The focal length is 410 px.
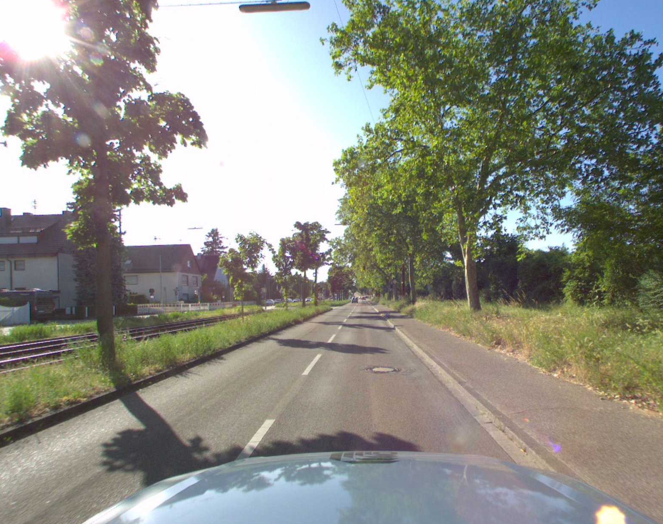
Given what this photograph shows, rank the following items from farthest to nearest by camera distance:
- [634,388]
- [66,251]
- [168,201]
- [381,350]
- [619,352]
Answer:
[66,251] → [381,350] → [168,201] → [619,352] → [634,388]

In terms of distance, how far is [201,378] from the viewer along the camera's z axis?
794cm

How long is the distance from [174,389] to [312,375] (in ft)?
8.08

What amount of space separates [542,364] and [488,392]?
7.97 feet

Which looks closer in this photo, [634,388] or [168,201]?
[634,388]

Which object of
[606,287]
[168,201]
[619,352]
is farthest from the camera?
[606,287]

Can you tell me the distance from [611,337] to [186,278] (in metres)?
73.0

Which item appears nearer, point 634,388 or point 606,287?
point 634,388

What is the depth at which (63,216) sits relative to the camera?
47.8m

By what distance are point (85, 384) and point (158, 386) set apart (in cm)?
109

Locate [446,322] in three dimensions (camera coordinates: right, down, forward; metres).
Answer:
(4.81, 2.50, 16.82)

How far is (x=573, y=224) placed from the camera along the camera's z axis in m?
14.2

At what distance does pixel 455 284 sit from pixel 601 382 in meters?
38.5

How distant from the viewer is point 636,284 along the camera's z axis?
47.8 ft

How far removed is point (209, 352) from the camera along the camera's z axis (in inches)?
420

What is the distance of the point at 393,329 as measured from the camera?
19486 millimetres

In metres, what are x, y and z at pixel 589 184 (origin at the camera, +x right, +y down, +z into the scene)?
(7.54, -2.21, 11.80)

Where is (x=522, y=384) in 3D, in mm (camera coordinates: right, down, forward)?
(3033, 1916, 6235)

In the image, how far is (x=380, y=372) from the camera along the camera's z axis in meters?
8.15

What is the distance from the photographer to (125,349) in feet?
30.6

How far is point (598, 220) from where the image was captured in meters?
13.4

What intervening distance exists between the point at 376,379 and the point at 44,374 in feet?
17.9

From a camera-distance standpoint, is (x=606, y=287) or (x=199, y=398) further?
(x=606, y=287)
